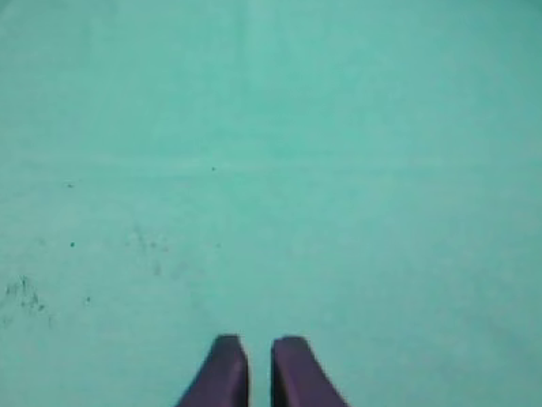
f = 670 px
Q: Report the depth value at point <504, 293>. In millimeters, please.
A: Approx. 298 mm
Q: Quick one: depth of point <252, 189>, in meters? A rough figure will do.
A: Approx. 0.37 m
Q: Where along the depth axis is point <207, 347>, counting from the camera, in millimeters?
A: Approx. 288 mm
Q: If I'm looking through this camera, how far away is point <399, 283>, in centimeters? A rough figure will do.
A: Approx. 31 cm
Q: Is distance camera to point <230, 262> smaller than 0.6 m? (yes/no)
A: Yes
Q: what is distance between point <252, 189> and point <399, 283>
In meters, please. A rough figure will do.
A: Approx. 0.10 m
